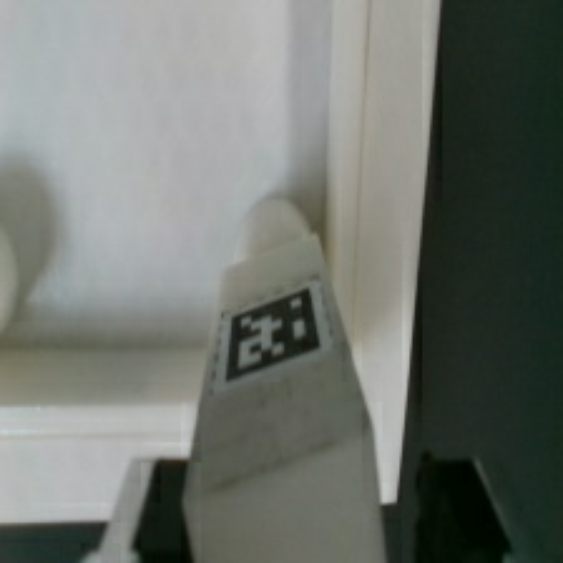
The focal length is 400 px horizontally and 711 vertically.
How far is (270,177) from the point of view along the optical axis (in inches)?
5.83

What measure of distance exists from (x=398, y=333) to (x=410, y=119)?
1.59 inches

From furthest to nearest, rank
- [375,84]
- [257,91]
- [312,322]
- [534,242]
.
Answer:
[534,242] > [257,91] > [375,84] > [312,322]

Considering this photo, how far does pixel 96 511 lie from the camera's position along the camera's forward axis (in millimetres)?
141

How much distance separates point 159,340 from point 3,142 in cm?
6.7

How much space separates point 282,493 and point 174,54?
10.4 centimetres

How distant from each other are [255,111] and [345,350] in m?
0.08

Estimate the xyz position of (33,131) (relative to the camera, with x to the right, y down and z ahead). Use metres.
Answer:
(-0.088, -0.029, 0.140)

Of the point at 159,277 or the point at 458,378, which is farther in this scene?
the point at 458,378

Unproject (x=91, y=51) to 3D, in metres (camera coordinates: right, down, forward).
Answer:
(-0.066, -0.043, 0.136)

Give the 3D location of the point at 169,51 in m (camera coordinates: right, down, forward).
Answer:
(-0.040, -0.044, 0.137)

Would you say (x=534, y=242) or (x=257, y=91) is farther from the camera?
(x=534, y=242)

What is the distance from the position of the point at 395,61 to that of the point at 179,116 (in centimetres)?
7.4

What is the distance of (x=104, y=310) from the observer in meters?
0.15

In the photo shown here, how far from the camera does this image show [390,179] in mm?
125

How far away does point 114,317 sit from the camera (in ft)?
0.51

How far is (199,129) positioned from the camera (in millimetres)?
143

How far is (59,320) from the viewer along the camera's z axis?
154 millimetres

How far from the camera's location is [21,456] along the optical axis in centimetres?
13.6

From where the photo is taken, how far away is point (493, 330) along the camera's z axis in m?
0.17

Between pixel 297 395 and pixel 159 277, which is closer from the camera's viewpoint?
pixel 297 395

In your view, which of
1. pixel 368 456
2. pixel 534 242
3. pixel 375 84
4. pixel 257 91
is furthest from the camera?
pixel 534 242

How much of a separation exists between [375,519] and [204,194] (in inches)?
4.08
